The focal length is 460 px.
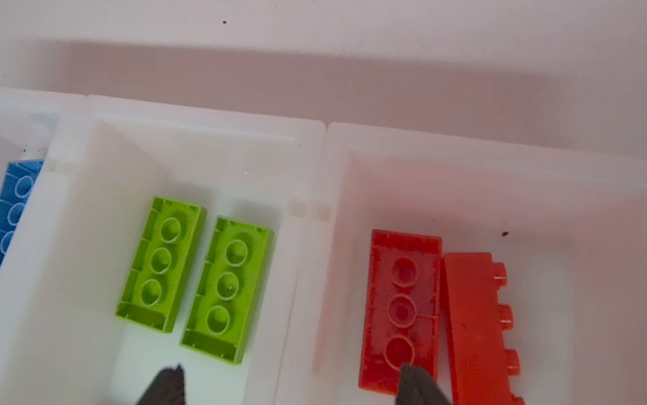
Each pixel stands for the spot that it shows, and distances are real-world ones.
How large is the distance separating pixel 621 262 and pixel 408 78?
0.454ft

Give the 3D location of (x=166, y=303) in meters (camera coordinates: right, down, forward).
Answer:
(-0.085, 0.049, 0.249)

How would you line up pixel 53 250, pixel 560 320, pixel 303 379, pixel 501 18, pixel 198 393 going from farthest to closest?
pixel 501 18 → pixel 198 393 → pixel 560 320 → pixel 53 250 → pixel 303 379

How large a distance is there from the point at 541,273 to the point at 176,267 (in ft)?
0.596

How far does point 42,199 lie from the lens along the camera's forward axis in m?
0.201

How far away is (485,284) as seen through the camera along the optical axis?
20.3 centimetres

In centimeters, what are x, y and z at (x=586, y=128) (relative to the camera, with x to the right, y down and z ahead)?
(13.4, -3.8, 24.8)

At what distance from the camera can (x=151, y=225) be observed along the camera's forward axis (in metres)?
0.258

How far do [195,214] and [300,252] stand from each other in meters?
0.105

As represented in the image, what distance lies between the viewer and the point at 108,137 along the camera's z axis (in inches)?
8.33

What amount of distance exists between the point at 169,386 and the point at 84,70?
0.986 feet

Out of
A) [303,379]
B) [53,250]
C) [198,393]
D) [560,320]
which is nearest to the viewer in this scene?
[303,379]

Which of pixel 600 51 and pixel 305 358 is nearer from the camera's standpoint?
pixel 305 358

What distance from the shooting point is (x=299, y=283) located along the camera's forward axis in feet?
0.564

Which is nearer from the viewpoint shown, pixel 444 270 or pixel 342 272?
pixel 342 272

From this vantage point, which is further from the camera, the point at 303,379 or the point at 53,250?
the point at 53,250

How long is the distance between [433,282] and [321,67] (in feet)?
0.459

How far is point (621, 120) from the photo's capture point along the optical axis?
24.6cm

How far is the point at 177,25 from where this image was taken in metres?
0.314

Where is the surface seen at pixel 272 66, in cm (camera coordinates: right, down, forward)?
(-3.5, -8.4, 29.1)

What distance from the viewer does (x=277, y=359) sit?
16.7 centimetres

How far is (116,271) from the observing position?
23.9 centimetres

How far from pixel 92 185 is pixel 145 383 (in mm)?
105
